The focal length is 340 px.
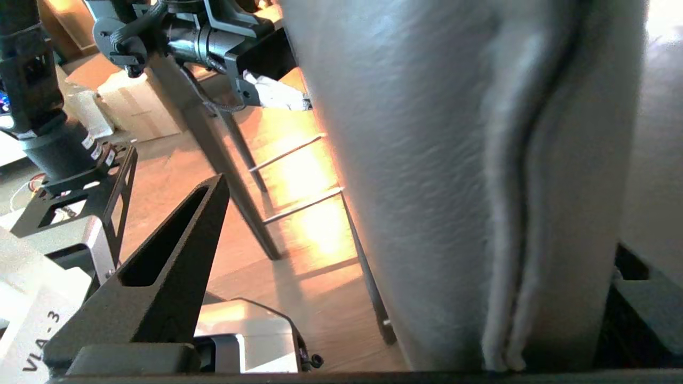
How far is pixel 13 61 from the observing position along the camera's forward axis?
399mm

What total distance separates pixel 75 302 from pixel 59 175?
8.75 inches

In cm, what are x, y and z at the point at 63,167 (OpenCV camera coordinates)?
(-39.6, -4.0, 47.4)

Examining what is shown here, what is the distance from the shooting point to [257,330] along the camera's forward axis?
0.581 m

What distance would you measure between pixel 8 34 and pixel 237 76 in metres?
0.300

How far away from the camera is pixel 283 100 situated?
30.2cm

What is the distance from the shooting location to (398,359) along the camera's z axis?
737 mm

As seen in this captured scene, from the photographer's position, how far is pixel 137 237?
1.209 m

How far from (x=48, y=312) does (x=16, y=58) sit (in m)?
0.303

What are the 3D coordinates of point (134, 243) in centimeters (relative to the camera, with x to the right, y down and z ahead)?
(-74.4, 16.9, 119.7)

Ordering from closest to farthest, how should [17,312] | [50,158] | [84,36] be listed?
[17,312] → [50,158] → [84,36]

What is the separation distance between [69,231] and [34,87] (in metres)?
0.190

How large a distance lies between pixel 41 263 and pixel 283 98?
0.294m

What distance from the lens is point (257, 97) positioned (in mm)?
321

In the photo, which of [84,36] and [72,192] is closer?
[72,192]

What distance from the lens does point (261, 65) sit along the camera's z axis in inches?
13.37

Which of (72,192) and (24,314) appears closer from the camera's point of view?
(24,314)

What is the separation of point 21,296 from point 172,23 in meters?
0.310

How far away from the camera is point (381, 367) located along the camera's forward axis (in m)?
0.741

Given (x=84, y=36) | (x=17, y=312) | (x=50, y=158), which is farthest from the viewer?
(x=84, y=36)

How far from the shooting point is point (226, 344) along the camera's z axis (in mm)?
573

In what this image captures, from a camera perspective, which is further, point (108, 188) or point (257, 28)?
point (108, 188)

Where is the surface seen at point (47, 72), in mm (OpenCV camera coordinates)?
(-391, -162, 442)
